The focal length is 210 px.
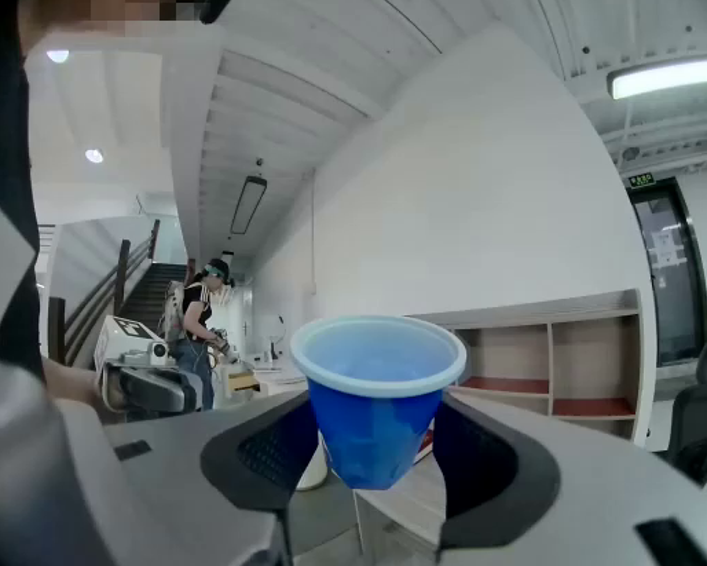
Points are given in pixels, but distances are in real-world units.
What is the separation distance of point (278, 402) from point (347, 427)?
0.030 metres

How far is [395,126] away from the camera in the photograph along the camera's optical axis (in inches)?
46.06

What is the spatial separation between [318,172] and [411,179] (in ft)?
4.509

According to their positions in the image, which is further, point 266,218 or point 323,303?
point 266,218

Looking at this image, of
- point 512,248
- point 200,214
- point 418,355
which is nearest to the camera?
point 418,355

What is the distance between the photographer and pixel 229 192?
7.680 ft

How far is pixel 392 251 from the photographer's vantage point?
3.680ft

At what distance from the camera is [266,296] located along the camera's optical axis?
3447 millimetres

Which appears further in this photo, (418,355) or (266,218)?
(266,218)

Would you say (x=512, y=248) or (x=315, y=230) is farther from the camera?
(x=315, y=230)

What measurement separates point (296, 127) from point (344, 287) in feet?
4.778

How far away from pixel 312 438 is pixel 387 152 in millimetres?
1475

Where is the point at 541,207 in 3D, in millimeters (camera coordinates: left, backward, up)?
(-639, -529, 278)

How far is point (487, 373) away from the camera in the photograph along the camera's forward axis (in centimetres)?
64.0

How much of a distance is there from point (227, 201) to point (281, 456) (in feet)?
10.477

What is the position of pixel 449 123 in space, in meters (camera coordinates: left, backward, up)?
(-0.458, -0.845, 0.825)

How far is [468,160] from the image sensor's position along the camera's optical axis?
2.514ft

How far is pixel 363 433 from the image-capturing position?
62 mm

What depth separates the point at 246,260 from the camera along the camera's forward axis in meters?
4.852

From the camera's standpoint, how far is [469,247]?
29.77 inches

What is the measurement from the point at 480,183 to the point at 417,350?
2.993 ft

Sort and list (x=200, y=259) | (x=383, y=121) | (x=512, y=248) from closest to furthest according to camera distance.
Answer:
(x=512, y=248), (x=383, y=121), (x=200, y=259)

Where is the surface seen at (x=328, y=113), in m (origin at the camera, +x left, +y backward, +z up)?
(0.243, -1.468, 1.393)
